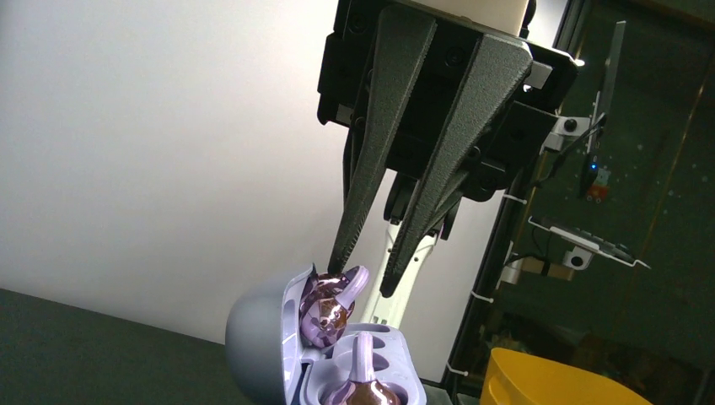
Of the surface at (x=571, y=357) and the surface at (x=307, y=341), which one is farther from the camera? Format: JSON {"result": "surface at (x=571, y=357)"}
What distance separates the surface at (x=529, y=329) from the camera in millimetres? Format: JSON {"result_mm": 2521}
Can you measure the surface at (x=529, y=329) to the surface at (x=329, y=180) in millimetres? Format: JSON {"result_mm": 2385}
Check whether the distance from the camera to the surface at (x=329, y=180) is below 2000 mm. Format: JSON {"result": true}
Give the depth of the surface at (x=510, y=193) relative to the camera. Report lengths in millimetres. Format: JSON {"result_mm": 706}
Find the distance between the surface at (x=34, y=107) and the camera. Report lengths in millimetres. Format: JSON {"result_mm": 644}
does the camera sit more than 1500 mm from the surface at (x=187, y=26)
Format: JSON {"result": false}
